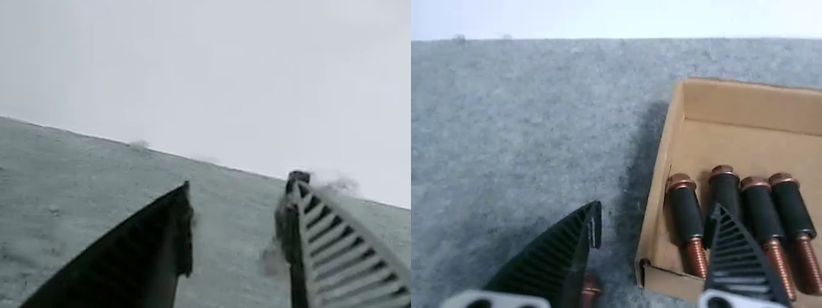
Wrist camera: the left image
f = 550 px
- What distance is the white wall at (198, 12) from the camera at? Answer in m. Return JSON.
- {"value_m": 0.427}
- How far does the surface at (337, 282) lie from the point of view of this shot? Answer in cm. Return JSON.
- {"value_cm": 9.5}
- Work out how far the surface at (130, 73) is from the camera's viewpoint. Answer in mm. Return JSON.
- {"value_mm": 451}
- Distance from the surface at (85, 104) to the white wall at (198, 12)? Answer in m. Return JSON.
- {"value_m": 0.123}
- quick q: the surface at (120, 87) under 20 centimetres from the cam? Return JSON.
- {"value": false}
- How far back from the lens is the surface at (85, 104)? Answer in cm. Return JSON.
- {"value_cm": 46.3}
